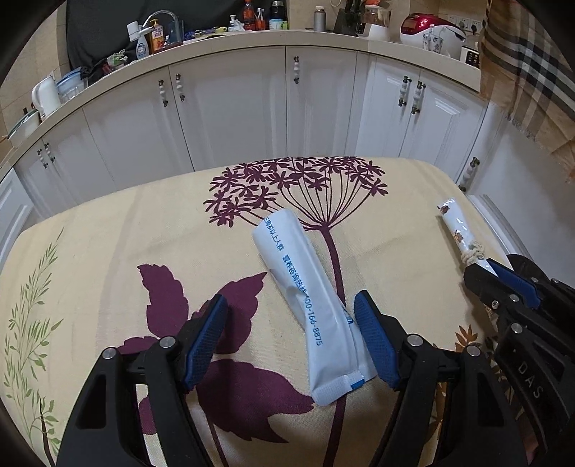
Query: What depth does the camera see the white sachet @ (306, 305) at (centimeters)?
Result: 9.7 centimeters
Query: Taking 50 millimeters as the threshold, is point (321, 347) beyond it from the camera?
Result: yep
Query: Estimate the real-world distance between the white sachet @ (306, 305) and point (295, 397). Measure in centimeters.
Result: 5.0 centimeters
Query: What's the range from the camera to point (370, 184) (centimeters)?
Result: 18.9 centimeters
